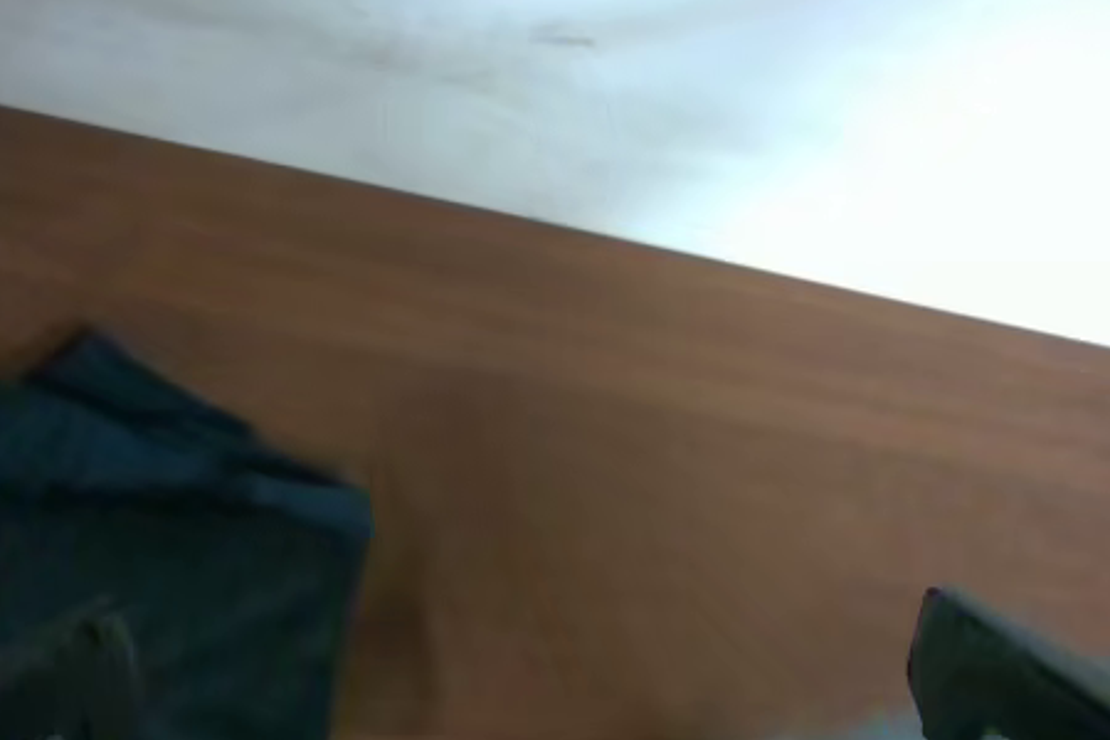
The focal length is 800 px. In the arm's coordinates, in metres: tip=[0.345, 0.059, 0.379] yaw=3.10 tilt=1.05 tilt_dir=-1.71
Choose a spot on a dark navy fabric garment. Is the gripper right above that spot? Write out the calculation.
Dark navy fabric garment: at (80, 487)
Going straight down, the gripper lands: below the picture
Error right in the picture ~ -0.181 m
Error up in the picture ~ 0.147 m
Picture right, in the arm's axes = (cos(yaw), sin(yaw)) = (cos(3.10), sin(3.10)) = (-0.999, 0.042)
Picture up, in the arm's axes = (-sin(yaw), cos(yaw)) = (-0.042, -0.999)
Move = error right * picture right + error up * picture up = -0.181 * (-0.999, 0.042) + 0.147 * (-0.042, -0.999) = (0.175, -0.154) m
New position = tip + move = (0.345, 0.059) + (0.175, -0.154) = (0.520, -0.095) m
Length of the move = sqrt(0.175**2 + (-0.154)**2) = 0.233 m
Lined up (within 0.02 m)? 0.233 >= 0.02, so no
